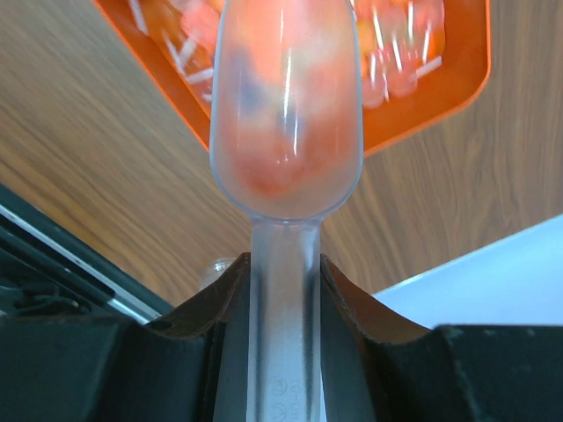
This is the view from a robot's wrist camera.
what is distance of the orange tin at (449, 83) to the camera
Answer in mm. It's 243 millimetres away.
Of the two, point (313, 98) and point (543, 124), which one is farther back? Point (543, 124) is more distant.
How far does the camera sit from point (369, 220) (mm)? I'd estimate 375 millimetres.
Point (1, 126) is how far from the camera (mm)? That's 237 millimetres.
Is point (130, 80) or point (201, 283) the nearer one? Looks like point (130, 80).
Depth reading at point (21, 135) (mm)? The camera is 244 millimetres from point (21, 135).
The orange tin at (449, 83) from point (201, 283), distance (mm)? 308 millimetres or so.
